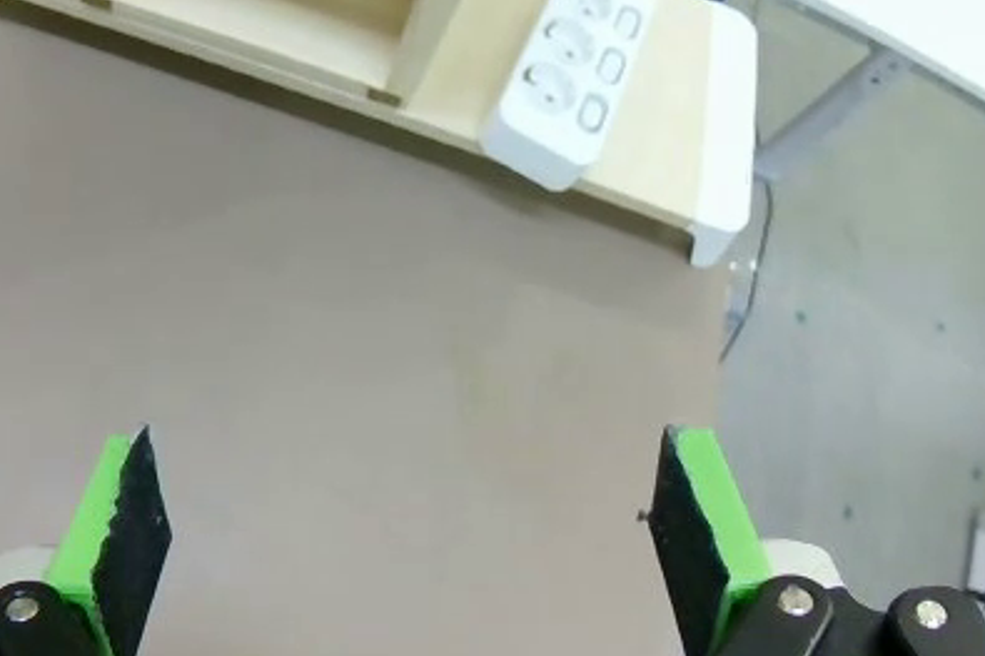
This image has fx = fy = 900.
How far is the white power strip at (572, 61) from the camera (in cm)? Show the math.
Real span ~ 6.9 cm
Endpoints: (529, 40), (625, 88)
Apparent span = sqrt((625 - 529)**2 + (88 - 40)**2) = 107 px
Distance from the camera = focal length * real span / apparent span = 900 * 6.9 / 107 = 58.0 cm
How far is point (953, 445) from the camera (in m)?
1.706
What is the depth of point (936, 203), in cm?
197.8
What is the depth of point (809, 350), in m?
1.714
